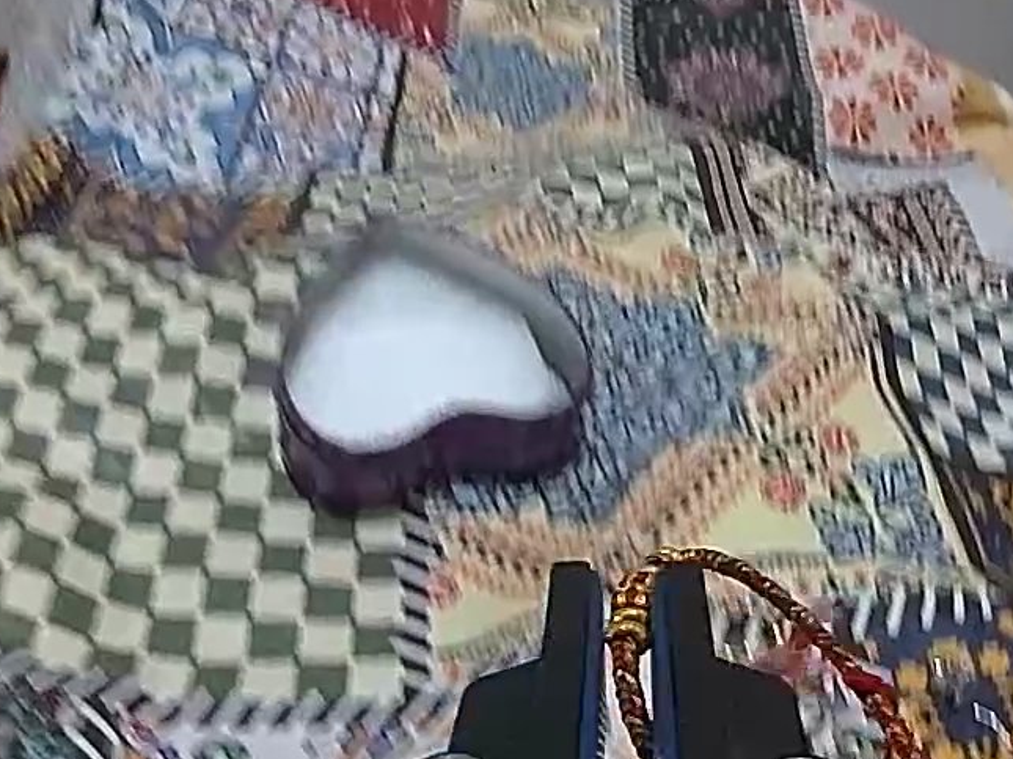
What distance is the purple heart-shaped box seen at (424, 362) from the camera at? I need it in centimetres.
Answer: 30.9 centimetres
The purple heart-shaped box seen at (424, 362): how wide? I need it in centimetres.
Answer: 10.1 centimetres
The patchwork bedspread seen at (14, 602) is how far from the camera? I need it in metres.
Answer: 0.218 metres
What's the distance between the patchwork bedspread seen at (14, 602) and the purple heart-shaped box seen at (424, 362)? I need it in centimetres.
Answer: 15.1 centimetres
